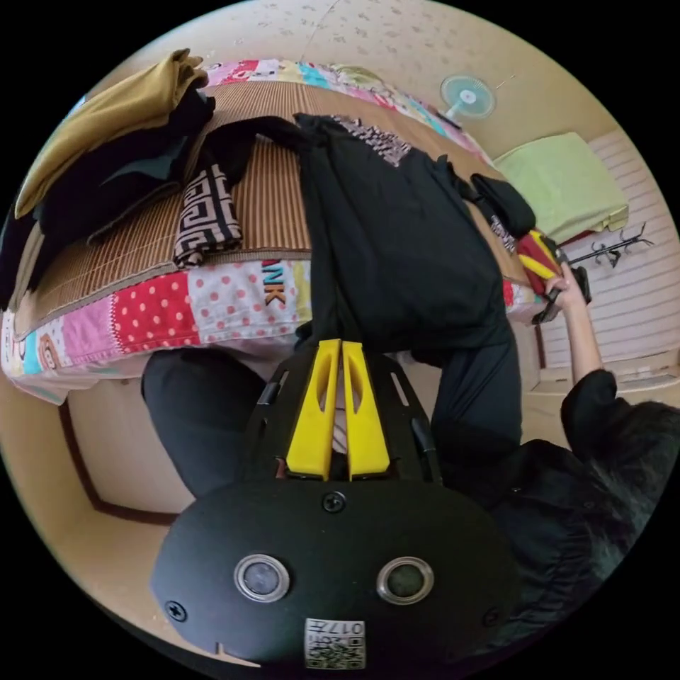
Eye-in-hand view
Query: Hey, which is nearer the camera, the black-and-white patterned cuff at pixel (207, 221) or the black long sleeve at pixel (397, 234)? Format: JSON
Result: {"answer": "black-and-white patterned cuff"}
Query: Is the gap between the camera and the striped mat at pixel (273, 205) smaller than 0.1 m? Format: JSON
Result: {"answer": false}
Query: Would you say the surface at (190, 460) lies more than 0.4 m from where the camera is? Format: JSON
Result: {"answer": false}
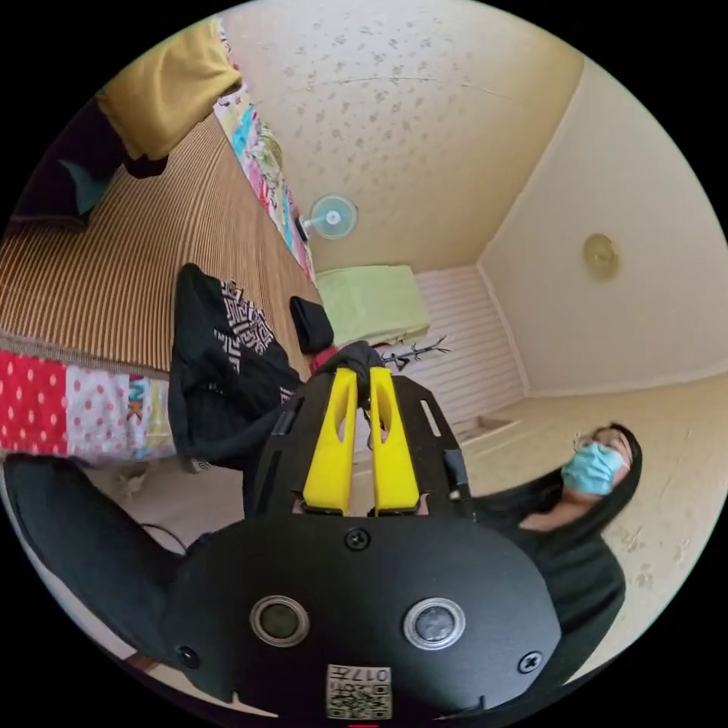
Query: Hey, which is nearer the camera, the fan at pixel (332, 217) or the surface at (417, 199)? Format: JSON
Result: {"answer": "fan at pixel (332, 217)"}
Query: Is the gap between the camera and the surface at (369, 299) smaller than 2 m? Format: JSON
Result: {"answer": false}
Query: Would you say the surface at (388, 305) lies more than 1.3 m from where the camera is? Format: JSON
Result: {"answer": true}
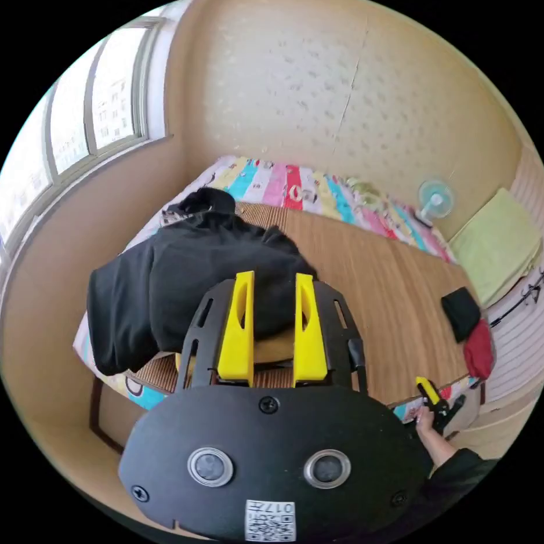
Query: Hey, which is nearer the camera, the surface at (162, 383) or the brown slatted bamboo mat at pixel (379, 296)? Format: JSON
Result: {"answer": "surface at (162, 383)"}
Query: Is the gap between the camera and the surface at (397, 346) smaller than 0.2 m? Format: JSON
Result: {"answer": false}
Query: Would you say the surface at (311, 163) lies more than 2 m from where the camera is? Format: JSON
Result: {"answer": false}
